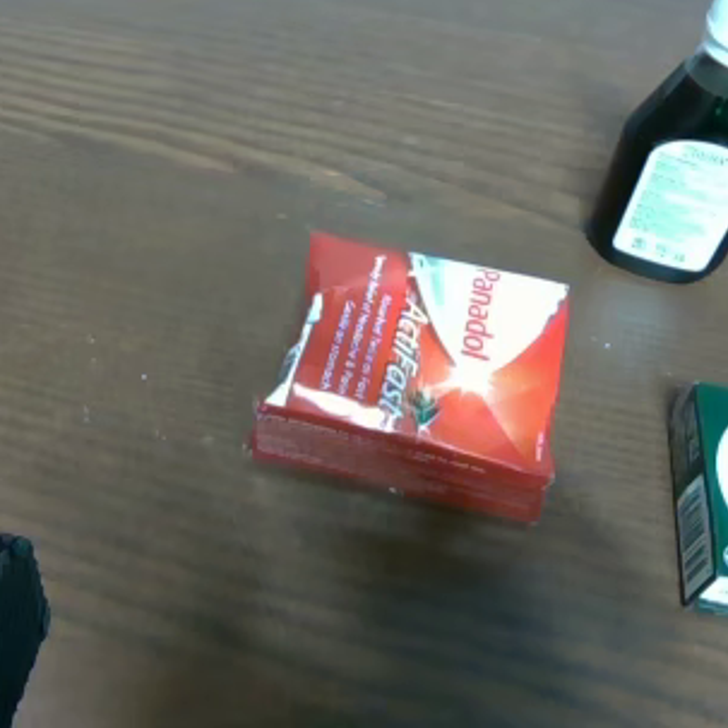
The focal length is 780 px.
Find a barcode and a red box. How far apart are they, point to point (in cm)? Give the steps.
Barcode: at (693, 498), depth ≈ 22.4 cm
Red box: at (412, 402), depth ≈ 21.7 cm
Gap across the image ≈ 8.6 cm
Depth gap = 22.4 - 21.7 = 0.7 cm
Total distance = √(gap across the image² + depth gap²) = √(8.6² + 0.7²) = 8.6 cm
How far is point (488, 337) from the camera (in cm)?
23.2
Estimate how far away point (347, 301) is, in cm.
23.4
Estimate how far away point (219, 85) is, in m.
0.353
